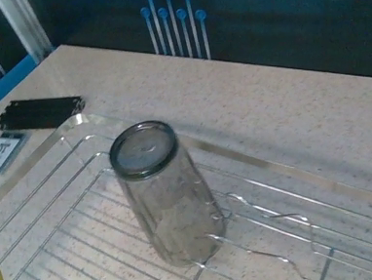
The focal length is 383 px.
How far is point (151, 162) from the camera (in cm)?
30.3
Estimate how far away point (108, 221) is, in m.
0.482
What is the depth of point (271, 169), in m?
0.468
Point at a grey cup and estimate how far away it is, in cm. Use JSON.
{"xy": [166, 194], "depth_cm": 31.6}
